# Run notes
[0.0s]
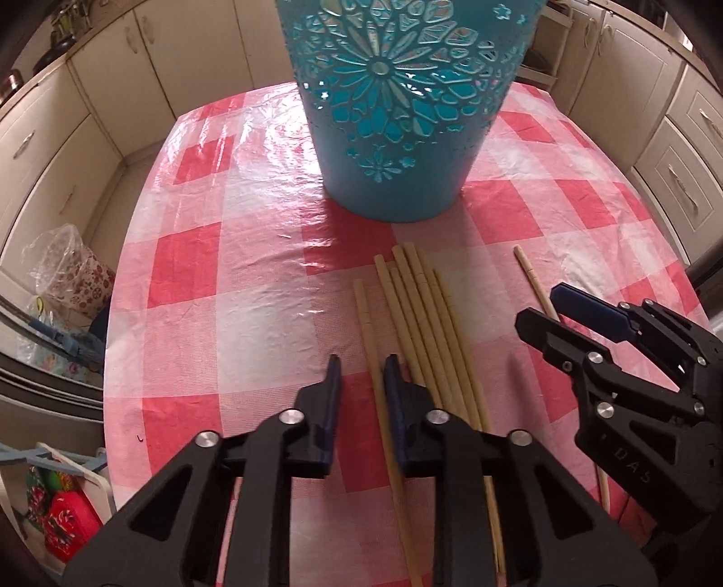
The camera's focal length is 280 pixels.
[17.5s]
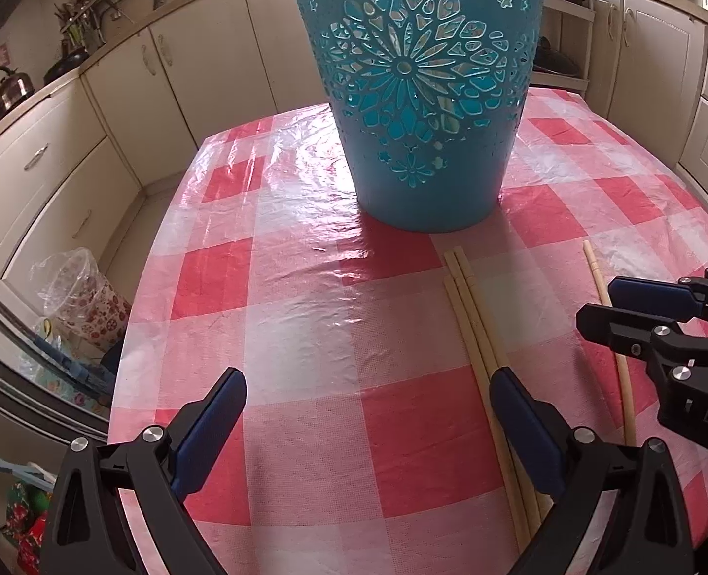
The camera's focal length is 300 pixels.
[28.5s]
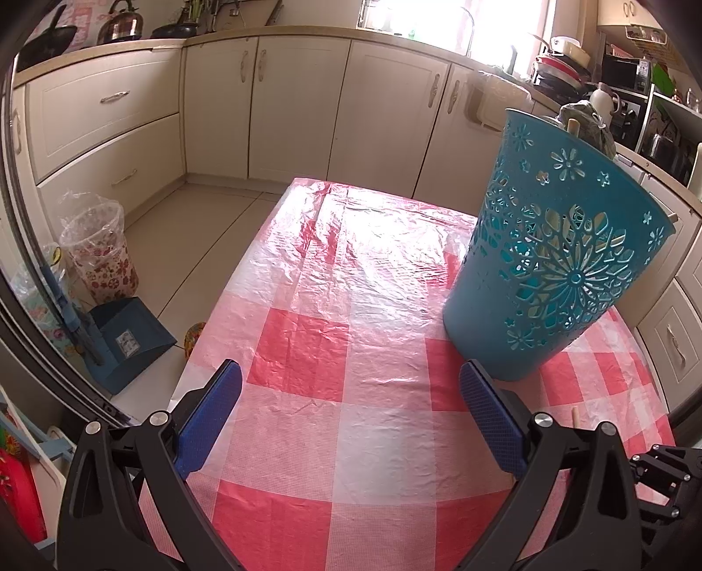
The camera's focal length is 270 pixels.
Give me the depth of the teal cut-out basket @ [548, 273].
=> 10.9 cm
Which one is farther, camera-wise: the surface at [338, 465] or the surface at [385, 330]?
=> the surface at [385, 330]
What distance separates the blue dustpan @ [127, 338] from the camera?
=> 52.1 cm
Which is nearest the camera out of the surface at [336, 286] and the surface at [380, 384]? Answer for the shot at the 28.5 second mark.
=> the surface at [380, 384]
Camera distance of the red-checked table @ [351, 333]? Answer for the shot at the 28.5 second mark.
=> 17.5 cm
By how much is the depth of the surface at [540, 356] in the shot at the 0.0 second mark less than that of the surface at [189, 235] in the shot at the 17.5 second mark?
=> 7.5 cm
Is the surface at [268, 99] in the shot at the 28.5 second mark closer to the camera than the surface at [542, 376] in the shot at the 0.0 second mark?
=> no
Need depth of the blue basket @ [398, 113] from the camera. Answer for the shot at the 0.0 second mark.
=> 9.4 cm
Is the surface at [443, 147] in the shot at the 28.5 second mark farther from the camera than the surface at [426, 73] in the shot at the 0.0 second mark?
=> yes
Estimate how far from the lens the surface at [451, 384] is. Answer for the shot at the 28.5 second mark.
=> 16.0 cm
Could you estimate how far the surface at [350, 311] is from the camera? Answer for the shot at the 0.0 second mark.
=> 14.2 cm
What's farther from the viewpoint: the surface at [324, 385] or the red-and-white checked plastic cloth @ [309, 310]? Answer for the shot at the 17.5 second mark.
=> the red-and-white checked plastic cloth @ [309, 310]
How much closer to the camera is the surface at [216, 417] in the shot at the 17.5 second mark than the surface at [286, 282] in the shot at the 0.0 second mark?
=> 6.3 cm
